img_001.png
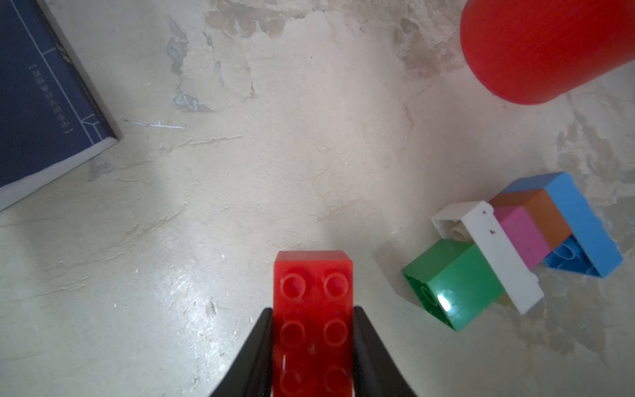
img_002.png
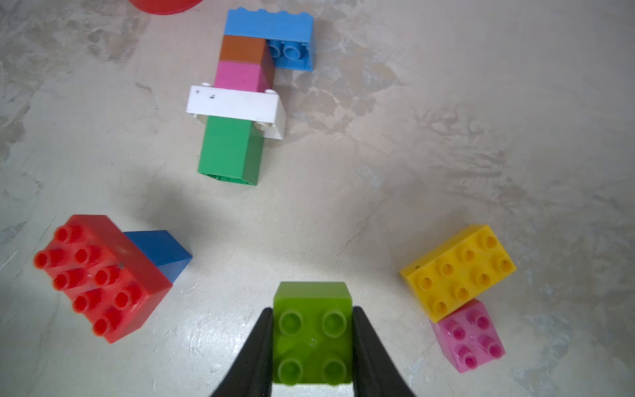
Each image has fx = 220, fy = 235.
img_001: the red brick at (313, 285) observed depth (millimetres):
86
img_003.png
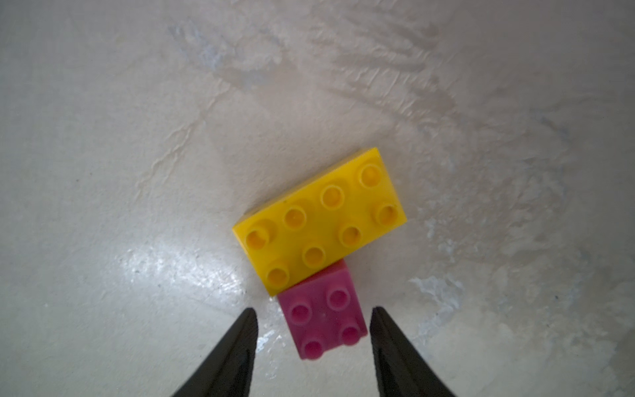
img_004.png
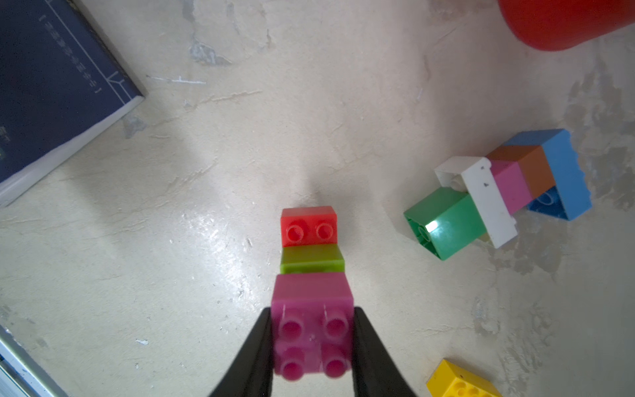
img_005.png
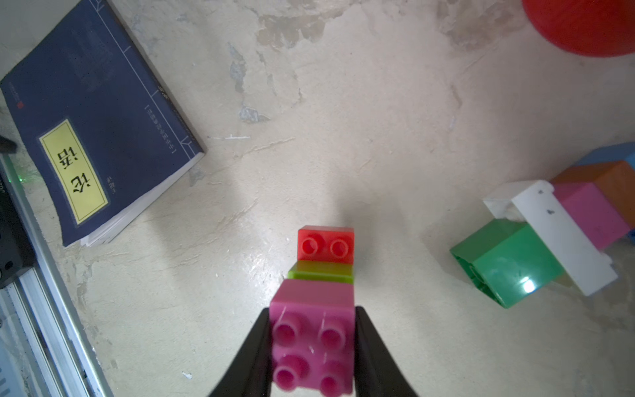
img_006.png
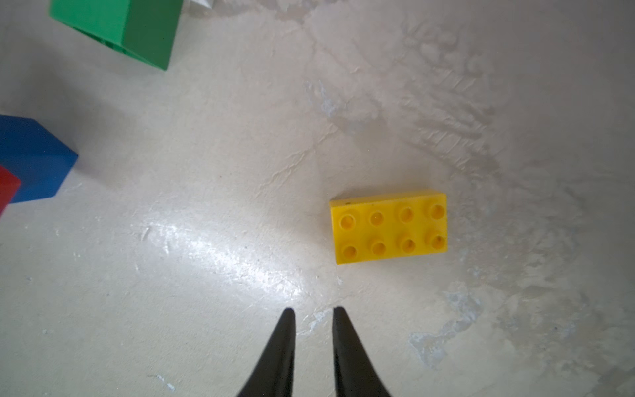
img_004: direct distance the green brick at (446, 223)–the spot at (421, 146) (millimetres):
60
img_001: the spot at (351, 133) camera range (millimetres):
168
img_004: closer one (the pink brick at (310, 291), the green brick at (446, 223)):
pink brick
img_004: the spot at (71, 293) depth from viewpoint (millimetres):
179
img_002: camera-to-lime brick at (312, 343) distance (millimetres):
85
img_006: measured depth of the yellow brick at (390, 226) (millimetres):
125
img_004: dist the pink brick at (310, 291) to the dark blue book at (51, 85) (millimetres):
204
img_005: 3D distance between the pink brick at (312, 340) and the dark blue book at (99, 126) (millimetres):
252
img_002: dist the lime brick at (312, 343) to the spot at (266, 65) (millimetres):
172
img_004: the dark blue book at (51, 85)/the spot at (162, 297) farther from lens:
spot at (162, 297)
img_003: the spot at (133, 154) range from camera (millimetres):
98
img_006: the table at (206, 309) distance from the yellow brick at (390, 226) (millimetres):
134
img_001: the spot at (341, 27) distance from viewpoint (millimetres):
175
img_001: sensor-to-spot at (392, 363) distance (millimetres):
67
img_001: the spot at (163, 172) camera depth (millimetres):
153
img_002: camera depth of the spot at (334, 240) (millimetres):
175
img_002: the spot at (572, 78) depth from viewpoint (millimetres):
176
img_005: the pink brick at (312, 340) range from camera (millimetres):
83
